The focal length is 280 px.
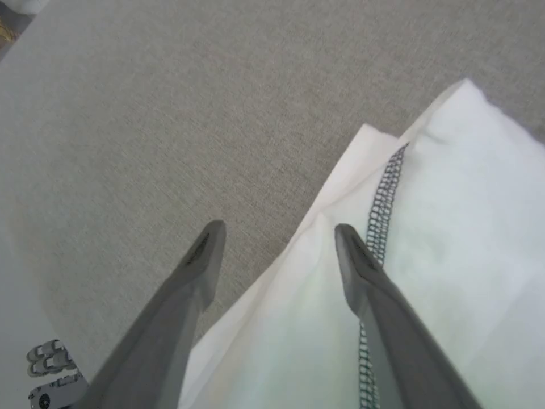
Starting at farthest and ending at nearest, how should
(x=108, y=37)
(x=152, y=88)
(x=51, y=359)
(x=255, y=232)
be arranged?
(x=51, y=359) > (x=108, y=37) > (x=152, y=88) > (x=255, y=232)

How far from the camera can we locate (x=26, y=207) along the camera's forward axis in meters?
0.218

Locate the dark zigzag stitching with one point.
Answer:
[388,188]

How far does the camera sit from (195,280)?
0.257ft

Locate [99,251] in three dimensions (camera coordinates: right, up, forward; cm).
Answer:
(-11.4, -3.1, 18.1)

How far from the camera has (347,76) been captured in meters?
0.161

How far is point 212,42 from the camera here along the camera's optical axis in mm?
204

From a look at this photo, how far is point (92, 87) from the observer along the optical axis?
235 millimetres

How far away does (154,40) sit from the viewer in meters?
0.227

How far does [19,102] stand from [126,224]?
0.212 m

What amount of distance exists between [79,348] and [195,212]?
111 millimetres

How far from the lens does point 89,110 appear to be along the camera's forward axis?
22.6 centimetres

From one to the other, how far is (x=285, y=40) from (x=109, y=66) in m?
0.159

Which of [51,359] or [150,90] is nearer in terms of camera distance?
[150,90]

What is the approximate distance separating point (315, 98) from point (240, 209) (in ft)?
0.255

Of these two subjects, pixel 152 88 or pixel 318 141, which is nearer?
pixel 318 141

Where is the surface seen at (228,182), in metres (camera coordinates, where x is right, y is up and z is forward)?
(-0.026, 0.013, 0.165)

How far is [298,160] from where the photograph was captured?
155mm
